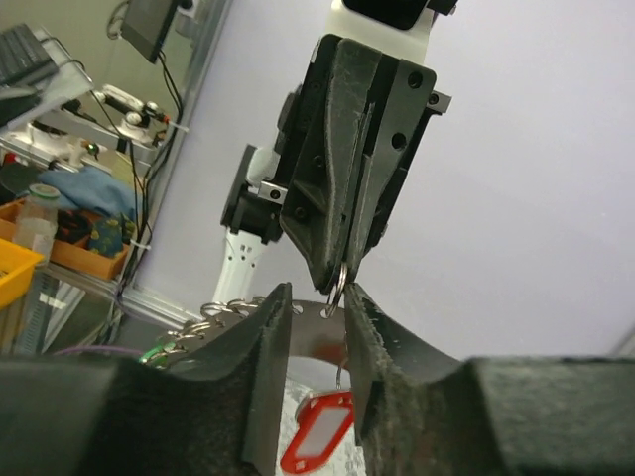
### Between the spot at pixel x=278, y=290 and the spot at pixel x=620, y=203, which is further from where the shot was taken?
the spot at pixel x=620, y=203

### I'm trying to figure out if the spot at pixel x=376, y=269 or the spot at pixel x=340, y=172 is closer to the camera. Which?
the spot at pixel x=340, y=172

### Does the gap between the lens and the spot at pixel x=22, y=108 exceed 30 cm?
yep

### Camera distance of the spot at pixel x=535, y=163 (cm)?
72 cm

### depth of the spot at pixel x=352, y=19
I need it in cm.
20 cm

